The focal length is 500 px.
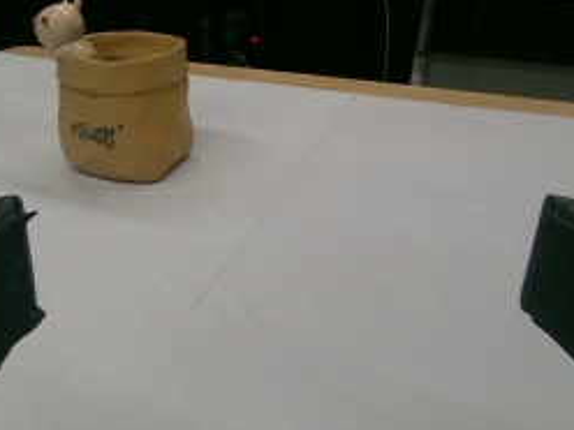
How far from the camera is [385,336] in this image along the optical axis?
205 mm

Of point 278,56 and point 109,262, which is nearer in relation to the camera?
point 109,262

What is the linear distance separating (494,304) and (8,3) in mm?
1629

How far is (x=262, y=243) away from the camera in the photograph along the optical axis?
0.255 m

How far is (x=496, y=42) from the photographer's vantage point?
1.602 m

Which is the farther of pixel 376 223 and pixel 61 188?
pixel 61 188

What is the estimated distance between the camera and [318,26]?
5.657 ft

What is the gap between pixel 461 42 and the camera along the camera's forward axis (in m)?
1.632

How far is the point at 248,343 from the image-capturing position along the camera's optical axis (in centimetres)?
19.9

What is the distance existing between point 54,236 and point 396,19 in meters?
1.583

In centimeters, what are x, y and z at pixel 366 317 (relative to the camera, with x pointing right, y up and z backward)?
(3.2, -4.2, -21.3)

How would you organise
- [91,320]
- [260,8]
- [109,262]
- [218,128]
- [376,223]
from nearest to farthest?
1. [91,320]
2. [109,262]
3. [376,223]
4. [218,128]
5. [260,8]

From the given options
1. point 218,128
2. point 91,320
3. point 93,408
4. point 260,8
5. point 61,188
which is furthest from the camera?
point 260,8

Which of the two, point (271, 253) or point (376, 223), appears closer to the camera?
point (271, 253)

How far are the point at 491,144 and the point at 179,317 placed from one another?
25.2 centimetres

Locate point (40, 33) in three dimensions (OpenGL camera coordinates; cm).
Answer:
(-13.7, 10.1, -26.3)

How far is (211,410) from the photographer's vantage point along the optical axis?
6.80 inches

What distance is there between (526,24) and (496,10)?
9.6 centimetres

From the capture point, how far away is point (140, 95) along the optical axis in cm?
27.4

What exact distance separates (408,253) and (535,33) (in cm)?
157.9

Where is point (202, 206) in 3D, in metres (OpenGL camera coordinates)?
(-0.048, 0.005, -0.283)

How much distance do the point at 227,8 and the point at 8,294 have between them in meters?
2.074

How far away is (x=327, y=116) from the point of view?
0.397 meters
